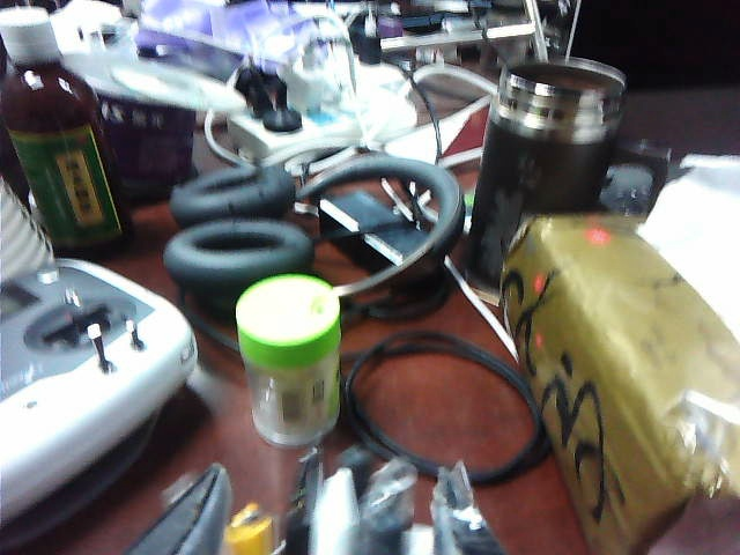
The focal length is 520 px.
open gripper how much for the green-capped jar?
Roughly 1.8 in.

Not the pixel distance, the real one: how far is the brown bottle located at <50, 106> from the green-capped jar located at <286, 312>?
Roughly 9.2 in.

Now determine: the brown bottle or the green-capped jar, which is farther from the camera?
The brown bottle.

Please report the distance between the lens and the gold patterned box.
Roughly 8.8 in.

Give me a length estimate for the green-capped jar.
Roughly 3.7 in.

